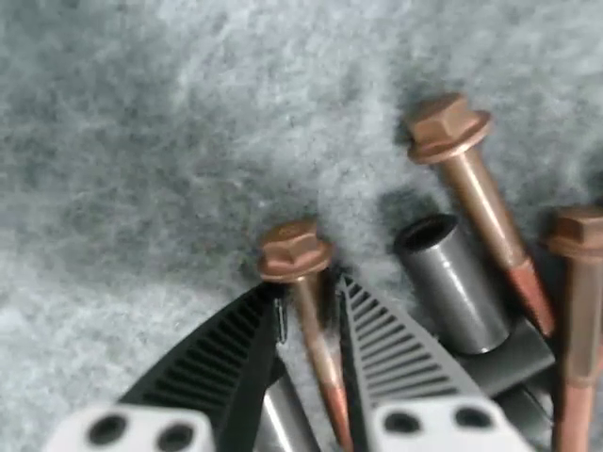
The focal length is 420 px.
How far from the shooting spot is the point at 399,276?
12.4 centimetres

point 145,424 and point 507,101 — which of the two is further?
point 507,101

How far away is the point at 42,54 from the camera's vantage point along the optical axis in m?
0.108

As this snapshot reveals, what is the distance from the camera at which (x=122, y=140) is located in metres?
0.114

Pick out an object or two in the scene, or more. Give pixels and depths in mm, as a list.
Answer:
- copper bolt (294, 251): 111 mm
- grey sleeve (450, 292): 112 mm

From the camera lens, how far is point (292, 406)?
130 mm

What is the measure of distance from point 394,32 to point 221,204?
0.063 meters

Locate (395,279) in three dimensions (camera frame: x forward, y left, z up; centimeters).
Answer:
(12.5, -2.8, -1.5)

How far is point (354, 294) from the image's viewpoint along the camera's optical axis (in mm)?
116

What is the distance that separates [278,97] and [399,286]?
6.4 centimetres

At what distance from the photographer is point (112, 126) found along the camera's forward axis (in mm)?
113

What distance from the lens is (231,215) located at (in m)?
0.120

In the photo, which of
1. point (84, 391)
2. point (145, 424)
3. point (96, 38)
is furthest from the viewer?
point (84, 391)

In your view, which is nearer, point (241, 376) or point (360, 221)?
point (241, 376)

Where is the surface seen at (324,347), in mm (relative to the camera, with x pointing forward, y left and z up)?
(121, -7, -34)

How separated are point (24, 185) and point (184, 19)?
63 millimetres

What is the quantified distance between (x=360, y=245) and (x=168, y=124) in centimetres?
6.2

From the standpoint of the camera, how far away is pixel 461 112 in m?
0.103
